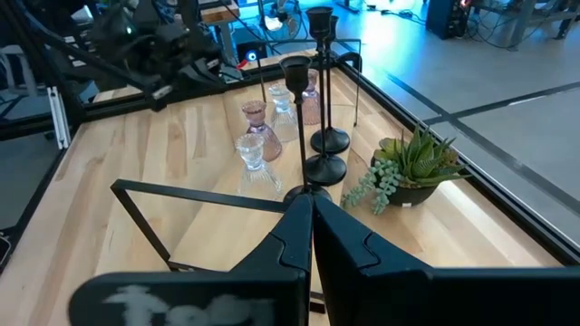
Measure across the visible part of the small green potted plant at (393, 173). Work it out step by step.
Physical size ≈ 14.7 cm
Opposite edges: (355, 186), (456, 153)
Size in pixels = √((456 - 355)² + (186 - 153)²) = 106 px
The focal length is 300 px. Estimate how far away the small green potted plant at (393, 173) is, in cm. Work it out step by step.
Depth = focal length × physical size / size in pixels = 300 × 14.7 / 106 = 41.6 cm
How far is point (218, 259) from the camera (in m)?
0.362
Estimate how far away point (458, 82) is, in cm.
243.9
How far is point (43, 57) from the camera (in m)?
0.661
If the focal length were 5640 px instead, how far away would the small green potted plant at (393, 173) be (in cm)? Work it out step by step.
Depth = focal length × physical size / size in pixels = 5640 × 14.7 / 106 = 782.2 cm
